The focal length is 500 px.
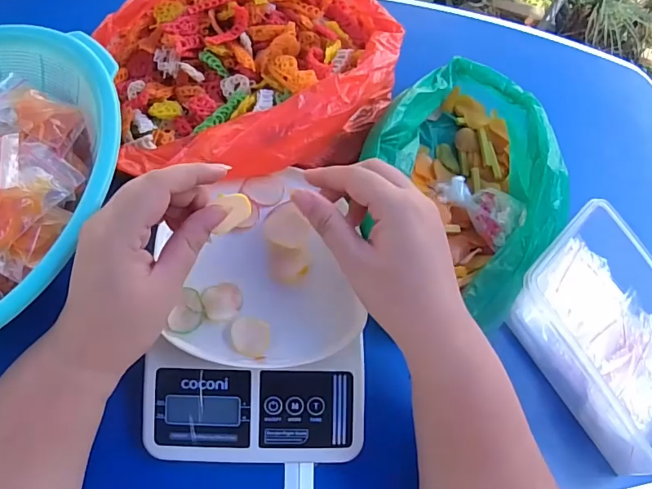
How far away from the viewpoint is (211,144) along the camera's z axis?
37.0 centimetres

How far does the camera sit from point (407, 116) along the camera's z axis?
1.366 ft

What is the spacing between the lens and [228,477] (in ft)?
1.072

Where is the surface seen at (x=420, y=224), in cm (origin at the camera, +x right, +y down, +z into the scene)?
(5.7, -1.3, 29.7)

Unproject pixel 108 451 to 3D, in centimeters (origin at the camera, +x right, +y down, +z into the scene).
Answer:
(-15.5, 14.8, 31.6)

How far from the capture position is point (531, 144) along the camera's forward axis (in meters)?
0.444

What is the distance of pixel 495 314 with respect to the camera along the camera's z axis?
1.347ft

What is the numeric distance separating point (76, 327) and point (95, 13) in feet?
1.627

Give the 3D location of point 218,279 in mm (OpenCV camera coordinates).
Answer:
(-76, 24, 352)

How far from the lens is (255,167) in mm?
383

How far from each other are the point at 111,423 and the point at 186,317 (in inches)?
3.86

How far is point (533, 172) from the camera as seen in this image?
0.431 metres

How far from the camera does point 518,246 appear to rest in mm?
418

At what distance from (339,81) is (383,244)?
0.535 ft

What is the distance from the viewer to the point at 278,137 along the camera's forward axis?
1.237ft

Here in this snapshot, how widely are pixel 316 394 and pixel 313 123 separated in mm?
204

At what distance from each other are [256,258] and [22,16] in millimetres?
530
